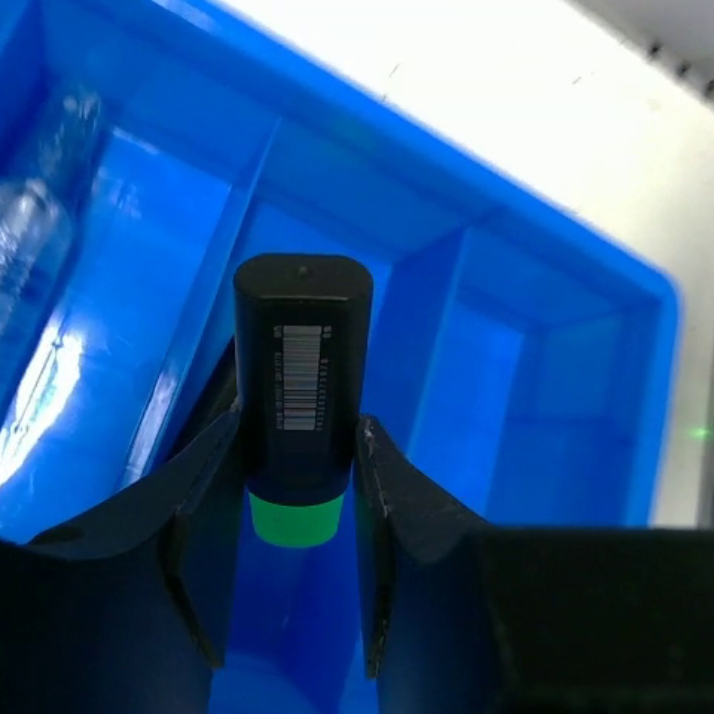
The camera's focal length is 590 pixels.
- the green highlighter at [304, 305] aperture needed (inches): 1.0
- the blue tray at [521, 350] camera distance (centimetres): 29.9
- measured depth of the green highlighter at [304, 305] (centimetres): 9.8
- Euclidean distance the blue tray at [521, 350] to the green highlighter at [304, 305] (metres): 0.227
